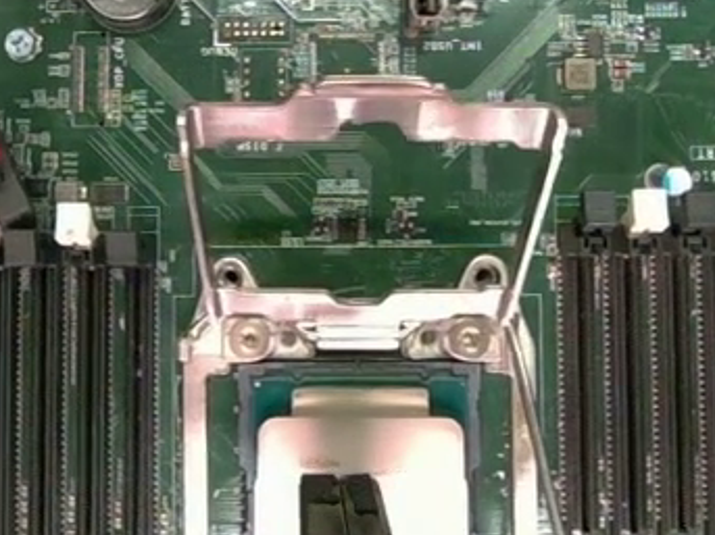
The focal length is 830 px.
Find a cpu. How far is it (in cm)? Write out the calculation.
Pixel: (359, 452)
Opposite edges: (257, 466), (465, 474)
Span in pixels = √((465 − 257)² + (474 − 466)²) = 208 px
Actual span ≈ 4.3 cm
Distance = focal length × actual span / span in pixels = 830 × 4.3 / 208 = 17.2 cm
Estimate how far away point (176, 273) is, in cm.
18.1
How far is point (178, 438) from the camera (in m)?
0.177
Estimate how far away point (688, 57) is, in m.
0.182
